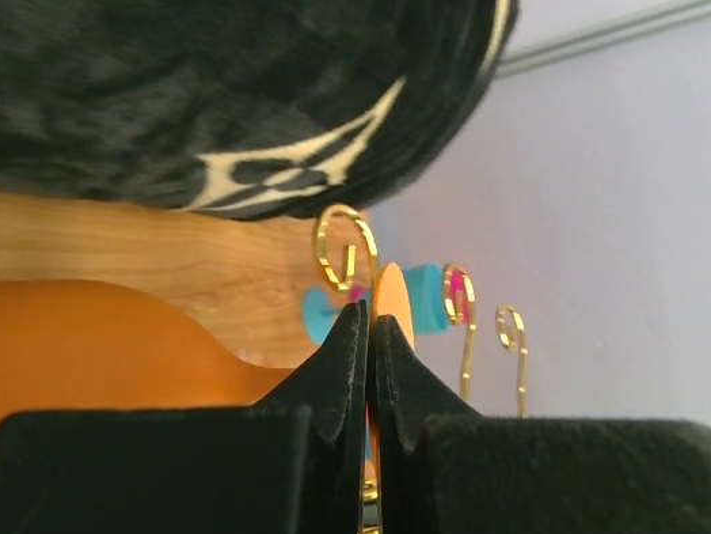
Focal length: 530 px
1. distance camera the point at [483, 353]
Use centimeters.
about 88.4 cm
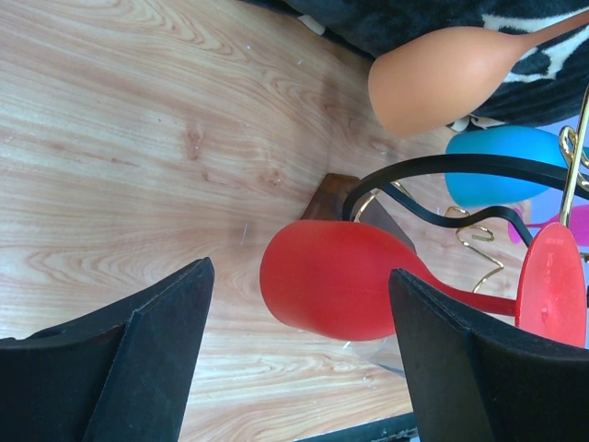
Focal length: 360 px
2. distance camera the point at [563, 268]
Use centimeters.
about 15.1 cm
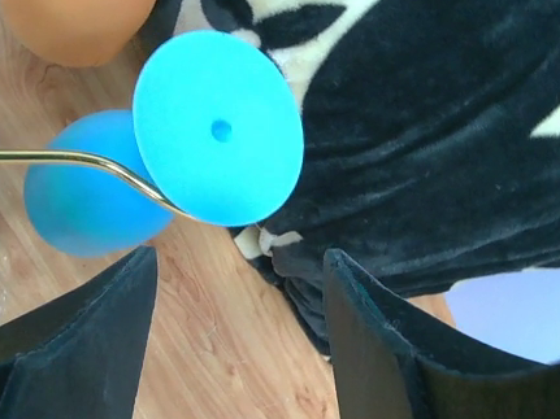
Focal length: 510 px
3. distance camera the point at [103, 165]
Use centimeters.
about 16.9 cm
